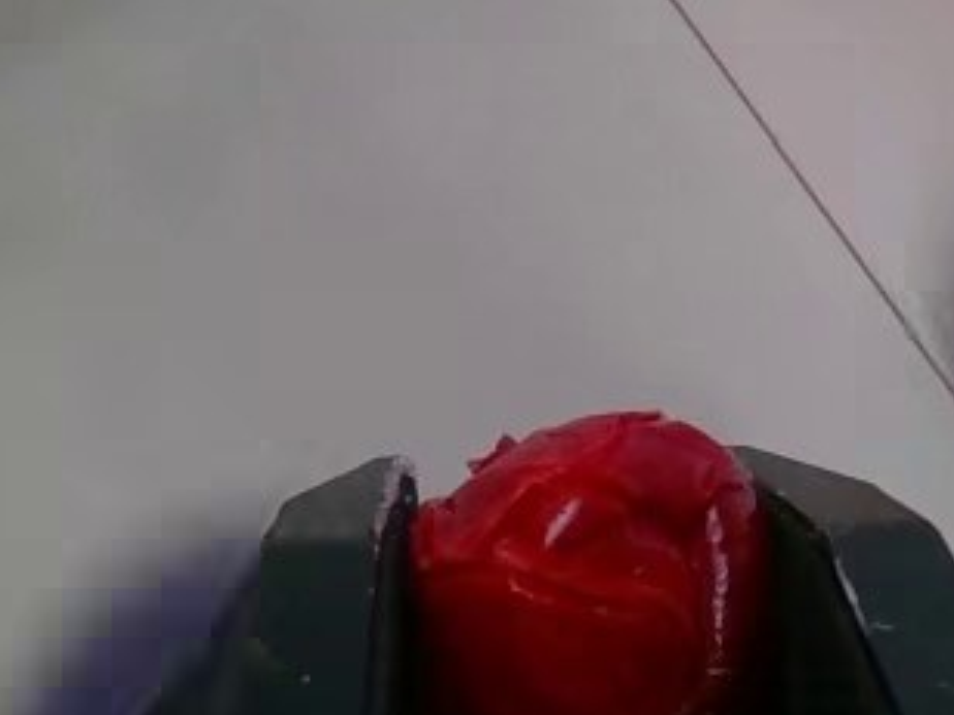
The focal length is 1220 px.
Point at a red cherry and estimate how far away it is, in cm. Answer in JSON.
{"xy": [593, 577], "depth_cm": 7.6}
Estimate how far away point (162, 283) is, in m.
0.23
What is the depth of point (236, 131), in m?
0.25
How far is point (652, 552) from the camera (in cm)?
7.7
